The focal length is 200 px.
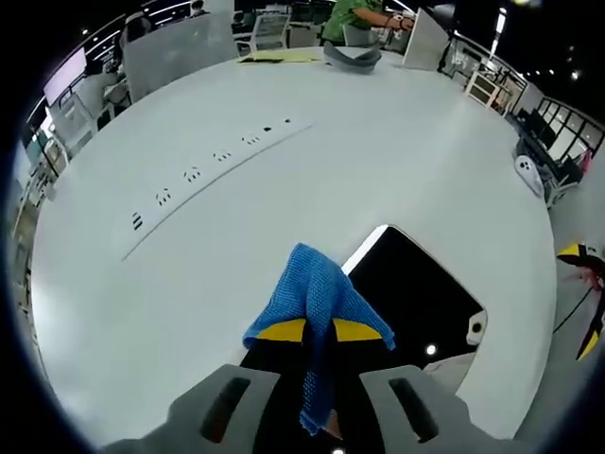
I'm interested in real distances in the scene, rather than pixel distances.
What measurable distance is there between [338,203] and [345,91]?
0.30 metres

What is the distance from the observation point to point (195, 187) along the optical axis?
0.602 feet

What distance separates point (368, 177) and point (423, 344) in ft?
0.58

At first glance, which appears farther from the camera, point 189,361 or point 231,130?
point 231,130

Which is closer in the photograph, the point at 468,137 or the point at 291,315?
the point at 291,315

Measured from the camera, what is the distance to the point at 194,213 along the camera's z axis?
0.17 meters

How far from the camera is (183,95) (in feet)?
1.08

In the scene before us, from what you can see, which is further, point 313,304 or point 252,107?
point 252,107

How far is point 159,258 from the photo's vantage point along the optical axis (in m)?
0.14

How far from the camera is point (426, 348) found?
124 mm

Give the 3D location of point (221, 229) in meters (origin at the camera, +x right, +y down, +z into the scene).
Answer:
(-0.080, -0.002, 0.163)

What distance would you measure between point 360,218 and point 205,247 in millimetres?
141

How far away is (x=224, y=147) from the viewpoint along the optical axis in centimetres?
21.8

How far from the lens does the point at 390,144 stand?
249mm

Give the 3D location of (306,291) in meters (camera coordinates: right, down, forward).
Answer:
(-0.004, 0.038, 0.121)

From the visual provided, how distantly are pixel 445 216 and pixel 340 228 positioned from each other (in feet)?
0.44

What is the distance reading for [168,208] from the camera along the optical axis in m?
0.17
